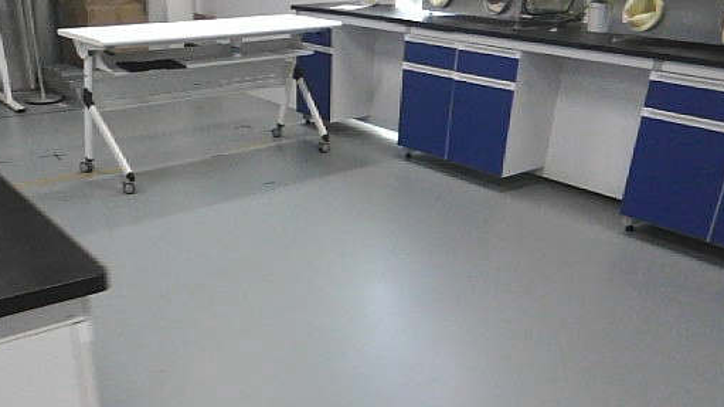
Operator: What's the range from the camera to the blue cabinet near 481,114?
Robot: The blue cabinet near 481,114 is at a depth of 140.1 inches.
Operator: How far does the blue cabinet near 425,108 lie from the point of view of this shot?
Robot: The camera sees the blue cabinet near 425,108 at a depth of 151.3 inches.
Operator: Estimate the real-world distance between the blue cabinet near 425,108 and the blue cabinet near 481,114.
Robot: A string stretched from the blue cabinet near 425,108 to the blue cabinet near 481,114 would measure 15.1 inches.
